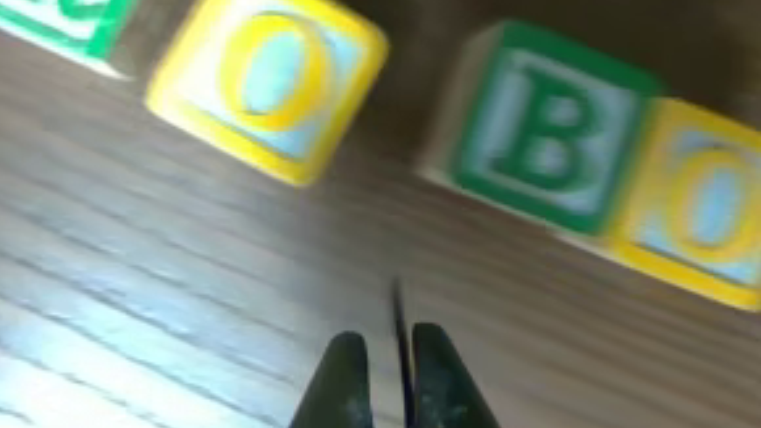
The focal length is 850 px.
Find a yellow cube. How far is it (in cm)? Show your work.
Location: (707, 227)
Endpoints: (685, 285), (743, 128)
Span in pixels = √((743 - 685)² + (285 - 128)²) = 167 px
Real span ≈ 2.9 cm
Depth = focal length · real span / span in pixels = 850 · 2.9 / 167 = 14.8 cm
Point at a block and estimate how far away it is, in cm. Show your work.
Location: (276, 56)
Endpoints: (184, 24), (352, 117)
Span in pixels = √((352 - 184)² + (117 - 24)²) = 192 px
Real span ≈ 3.2 cm
Depth = focal length · real span / span in pixels = 850 · 3.2 / 192 = 14.2 cm
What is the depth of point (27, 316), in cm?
16.6
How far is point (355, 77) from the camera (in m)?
0.14
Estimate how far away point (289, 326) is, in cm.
16.9
